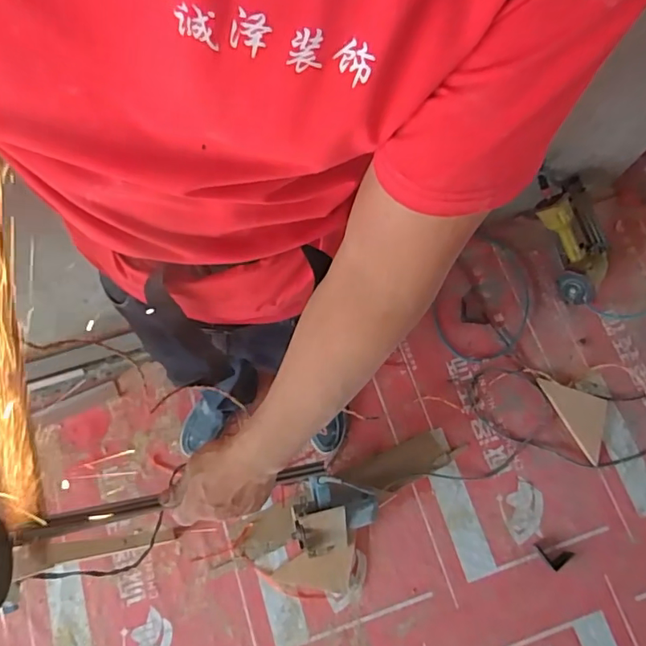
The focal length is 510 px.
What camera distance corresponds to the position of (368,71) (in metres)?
0.215

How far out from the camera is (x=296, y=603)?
49.12 inches

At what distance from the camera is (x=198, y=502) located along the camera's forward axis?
494 millimetres

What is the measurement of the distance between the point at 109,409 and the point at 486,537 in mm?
1069

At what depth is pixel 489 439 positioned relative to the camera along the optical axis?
1422 mm

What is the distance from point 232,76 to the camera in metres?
0.229

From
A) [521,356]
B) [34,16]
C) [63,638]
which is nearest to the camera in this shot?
[34,16]

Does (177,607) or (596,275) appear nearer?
(177,607)

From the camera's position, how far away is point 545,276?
1606 mm

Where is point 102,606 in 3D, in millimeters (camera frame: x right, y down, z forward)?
(-539, 692, 1226)

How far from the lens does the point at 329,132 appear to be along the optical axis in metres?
0.257

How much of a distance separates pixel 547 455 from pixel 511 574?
0.329 meters

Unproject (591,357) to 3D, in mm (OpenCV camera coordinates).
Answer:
(774, 99, 1475)

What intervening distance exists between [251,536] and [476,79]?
1.275 meters

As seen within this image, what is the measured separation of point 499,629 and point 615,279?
42.13 inches

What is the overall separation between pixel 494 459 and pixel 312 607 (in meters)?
0.613

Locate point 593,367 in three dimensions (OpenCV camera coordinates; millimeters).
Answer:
(776, 129, 1470)

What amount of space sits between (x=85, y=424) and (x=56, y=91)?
50.73 inches

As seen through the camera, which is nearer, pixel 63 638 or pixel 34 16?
pixel 34 16

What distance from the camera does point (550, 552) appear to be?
1304mm

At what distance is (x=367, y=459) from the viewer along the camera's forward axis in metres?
1.377

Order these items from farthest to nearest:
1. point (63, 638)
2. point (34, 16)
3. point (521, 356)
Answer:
point (521, 356) → point (63, 638) → point (34, 16)

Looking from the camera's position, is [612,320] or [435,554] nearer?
[435,554]
